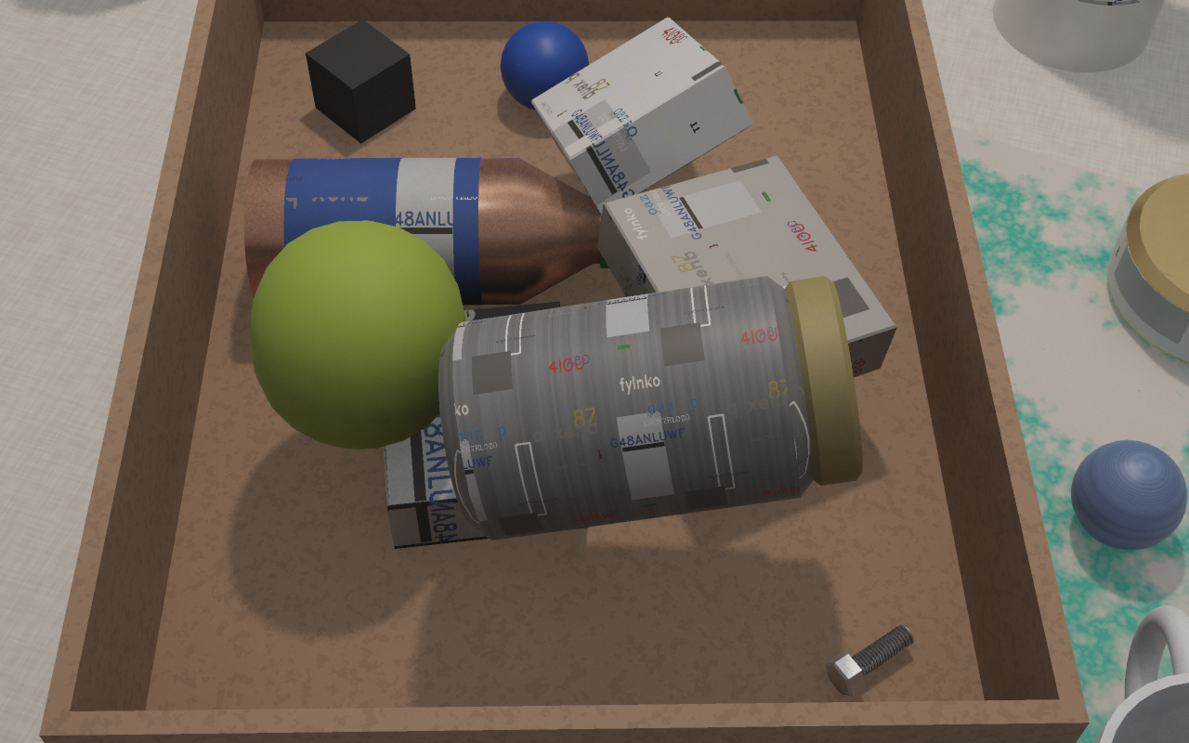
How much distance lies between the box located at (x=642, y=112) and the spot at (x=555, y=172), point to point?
4 in

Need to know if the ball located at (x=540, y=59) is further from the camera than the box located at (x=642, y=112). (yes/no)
yes

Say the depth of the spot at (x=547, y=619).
21 in

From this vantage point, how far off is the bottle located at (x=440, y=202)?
22 in

